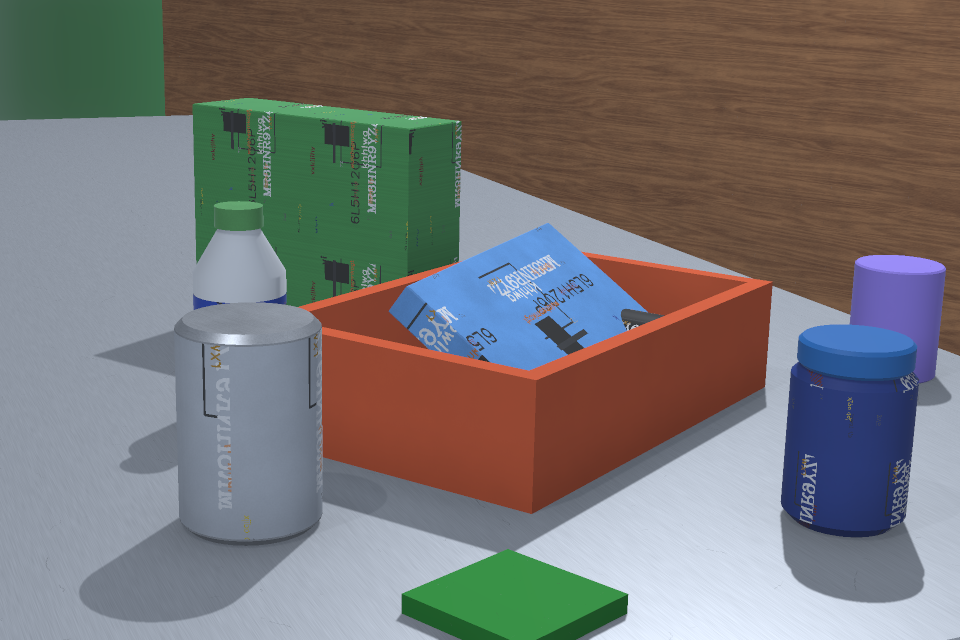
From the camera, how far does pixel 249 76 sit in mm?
5931

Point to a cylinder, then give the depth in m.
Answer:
(902, 302), 1.055 m

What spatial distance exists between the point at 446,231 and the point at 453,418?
0.922 feet

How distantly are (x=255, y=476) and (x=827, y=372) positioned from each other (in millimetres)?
294

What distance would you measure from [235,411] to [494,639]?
0.179 metres

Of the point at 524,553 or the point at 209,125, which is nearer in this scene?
the point at 524,553

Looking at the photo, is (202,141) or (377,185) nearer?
(377,185)

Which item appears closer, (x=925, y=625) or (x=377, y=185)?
(x=925, y=625)

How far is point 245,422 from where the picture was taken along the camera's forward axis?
74.6 centimetres

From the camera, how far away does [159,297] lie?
126.8 cm

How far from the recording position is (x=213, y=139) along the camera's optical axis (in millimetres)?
1142

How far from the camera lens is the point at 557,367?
0.822 metres

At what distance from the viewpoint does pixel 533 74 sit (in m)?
5.041

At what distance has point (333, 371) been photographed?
2.881ft

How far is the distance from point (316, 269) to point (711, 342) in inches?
11.96

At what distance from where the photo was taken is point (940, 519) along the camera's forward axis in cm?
82.3

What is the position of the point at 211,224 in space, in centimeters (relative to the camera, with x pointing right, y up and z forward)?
(-20.5, 7.3, 116.1)

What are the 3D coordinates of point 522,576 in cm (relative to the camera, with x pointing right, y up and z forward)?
(2.0, -12.0, 71.4)
